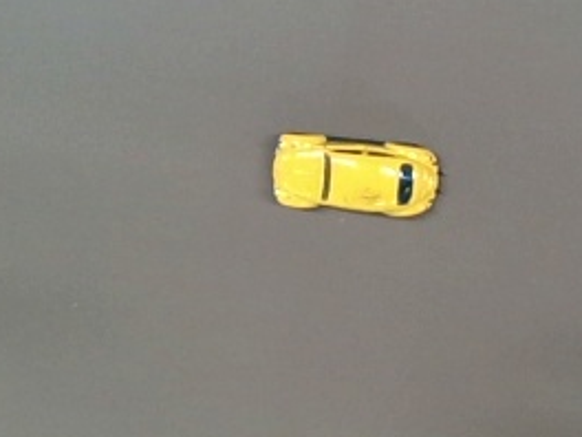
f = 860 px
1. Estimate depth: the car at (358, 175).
21.2 in.
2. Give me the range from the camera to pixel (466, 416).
23.0 in.
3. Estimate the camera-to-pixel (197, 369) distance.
24.1 in.
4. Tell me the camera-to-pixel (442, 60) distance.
21.4 in.
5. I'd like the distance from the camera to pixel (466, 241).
22.1 in.
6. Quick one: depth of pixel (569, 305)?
21.9 in.
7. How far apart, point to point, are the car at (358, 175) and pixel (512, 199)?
4.1 in.
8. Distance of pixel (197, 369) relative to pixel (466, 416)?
7.5 in.
